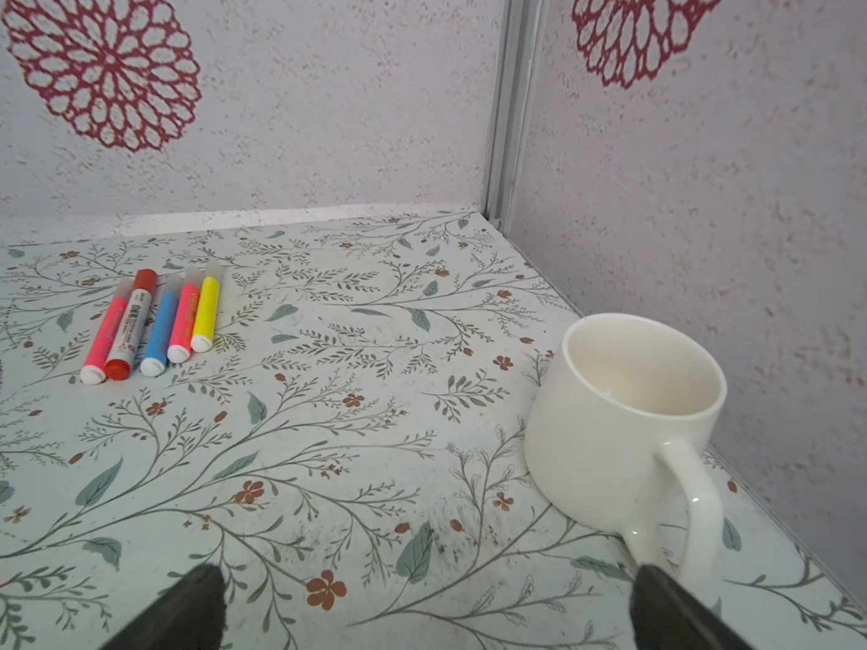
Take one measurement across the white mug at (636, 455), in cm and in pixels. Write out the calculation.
Real span ≈ 11.0 cm
Opposite edges: (601, 529), (693, 340)
Span in the image = √((693 − 601)² + (529 − 340)²) = 210 px
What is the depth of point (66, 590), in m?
0.207
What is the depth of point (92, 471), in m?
0.258
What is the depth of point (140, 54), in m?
0.449
